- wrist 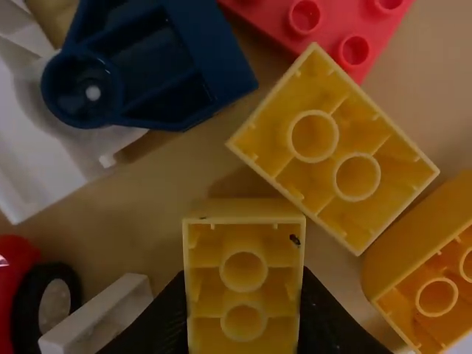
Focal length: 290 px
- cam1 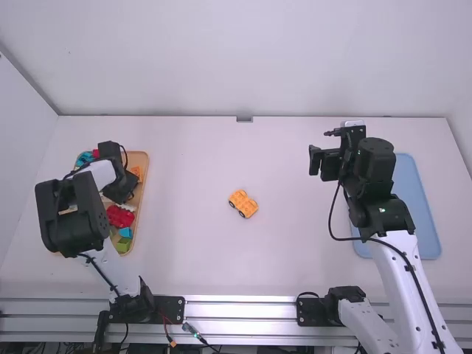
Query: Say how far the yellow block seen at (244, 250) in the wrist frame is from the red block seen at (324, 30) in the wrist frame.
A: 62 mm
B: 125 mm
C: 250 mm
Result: A: 62 mm
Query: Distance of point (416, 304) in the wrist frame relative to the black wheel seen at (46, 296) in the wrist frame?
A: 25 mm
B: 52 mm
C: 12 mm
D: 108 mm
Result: D: 108 mm
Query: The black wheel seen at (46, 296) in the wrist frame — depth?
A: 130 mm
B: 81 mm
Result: B: 81 mm
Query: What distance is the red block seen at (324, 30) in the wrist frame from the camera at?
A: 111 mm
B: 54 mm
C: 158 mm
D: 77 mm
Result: D: 77 mm
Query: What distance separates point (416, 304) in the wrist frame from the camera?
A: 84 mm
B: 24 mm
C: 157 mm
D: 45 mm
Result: A: 84 mm
